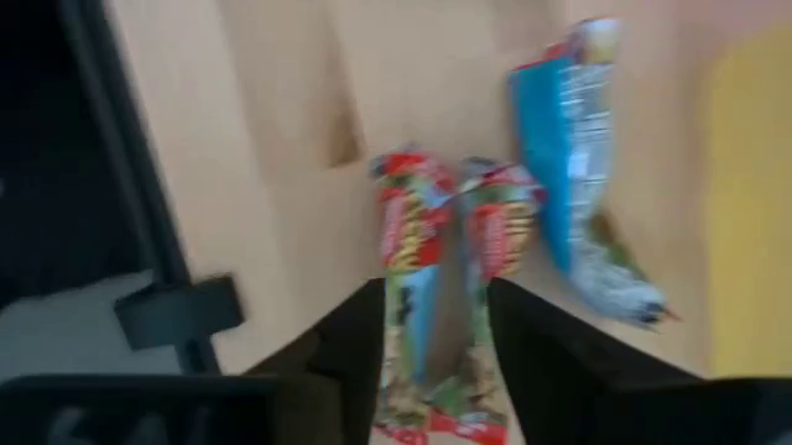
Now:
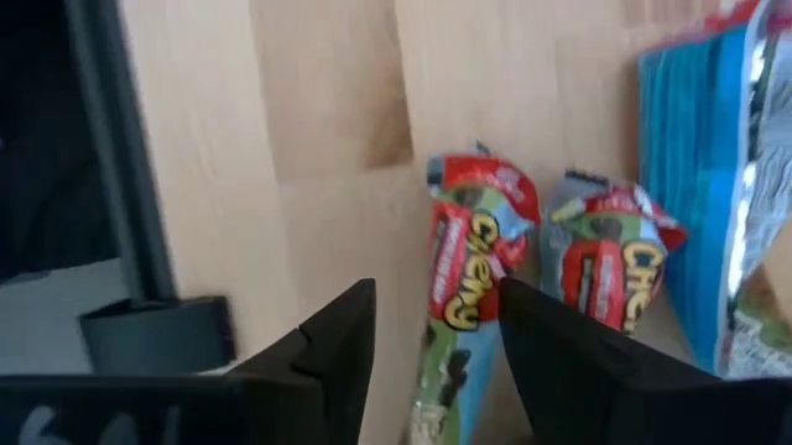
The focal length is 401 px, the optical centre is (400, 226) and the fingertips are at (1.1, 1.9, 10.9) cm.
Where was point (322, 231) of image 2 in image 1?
[300, 216]
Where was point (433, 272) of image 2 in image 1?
[383, 235]
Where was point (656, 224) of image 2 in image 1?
[528, 188]
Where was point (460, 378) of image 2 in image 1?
[408, 306]
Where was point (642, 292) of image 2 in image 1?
[523, 233]
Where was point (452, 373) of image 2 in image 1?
[403, 303]
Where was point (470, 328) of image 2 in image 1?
[413, 270]
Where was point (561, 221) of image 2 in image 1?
[467, 192]
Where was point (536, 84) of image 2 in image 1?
[448, 95]
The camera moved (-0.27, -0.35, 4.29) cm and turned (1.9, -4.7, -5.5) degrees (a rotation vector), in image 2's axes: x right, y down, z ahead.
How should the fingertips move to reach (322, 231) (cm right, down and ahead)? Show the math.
Match in image 1: (300, 216)
Lens distortion: small
Without the rotation = (300, 216) rotated by (-1.9, 4.7, 5.5) degrees = (335, 222)
Shift in x = 335 - 322 = 13 px
Pixels from centre = 335 - 400 = -65 px
Depth = (focal length * move right - pixels from centre * move ahead) / shift = (401 * (-0.27) - (-65) * 4.29) / 13 = (-108.27 - (-278.85)) / 13 = 170.58 / 13 = 13.1 cm
Right of the camera = (x - centre x) * depth / focal length = (322 - 400) * 13.1 / 401 = -2.5 cm
Down from the camera = (y - centre y) * depth / focal length = (231 - 226) * 13.1 / 401 = 0.2 cm
Offset = (right, down, depth) - fingertips = (-2.5, 0.2, 13.1) - (1.1, 1.9, 10.9) = (-3.6, -1.7, 2.2) cm
Between the fingers? no
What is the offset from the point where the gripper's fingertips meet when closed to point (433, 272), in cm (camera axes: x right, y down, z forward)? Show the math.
Match in image 1: (383, 235)
Lens distortion: small
Without the rotation = (383, 235) rotated by (-1.9, 4.7, 5.5) degrees = (414, 248)
Shift in y = 248 - 272 = -24 px
Pixels from centre = 248 - 226 = 22 px
Depth = (focal length * move down - pixels from centre * move ahead) / shift = (401 * (-0.35) - 22 * 4.29) / (-24) = (-140.35 - 94.38) / (-24) = -234.73 / (-24) = 9.8 cm
Right of the camera = (x - centre x) * depth / focal length = (433 - 400) * 9.8 / 401 = 0.8 cm
Down from the camera = (y - centre y) * depth / focal length = (272 - 226) * 9.8 / 401 = 1.1 cm
Offset = (right, down, depth) - fingertips = (0.8, 1.1, 9.8) - (1.1, 1.9, 10.9) = (-0.3, -0.8, -1.1) cm
Between the fingers? maybe
